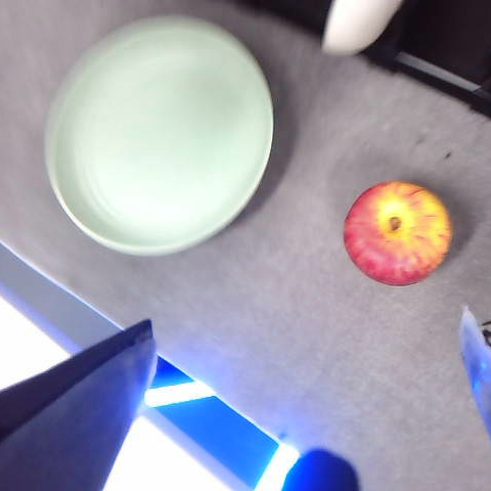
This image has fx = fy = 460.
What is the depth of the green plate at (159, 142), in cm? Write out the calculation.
Real size: about 19.8 cm
Edges: (74, 221), (246, 50)
Size in pixels = sqrt((246 - 74)^2 + (221 - 50)^2) = 243 px
Depth = focal length * real size / size in pixels = 460 * 19.8 / 243 = 37.5 cm
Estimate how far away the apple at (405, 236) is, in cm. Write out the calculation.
Real size: about 6.8 cm
Edges: (350, 208), (444, 256)
Size in pixels = sqrt((444 - 350)^2 + (256 - 208)^2) = 106 px
Depth = focal length * real size / size in pixels = 460 * 6.8 / 106 = 29.5 cm
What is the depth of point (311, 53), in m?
0.387
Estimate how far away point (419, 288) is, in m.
0.348
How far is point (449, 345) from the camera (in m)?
0.339
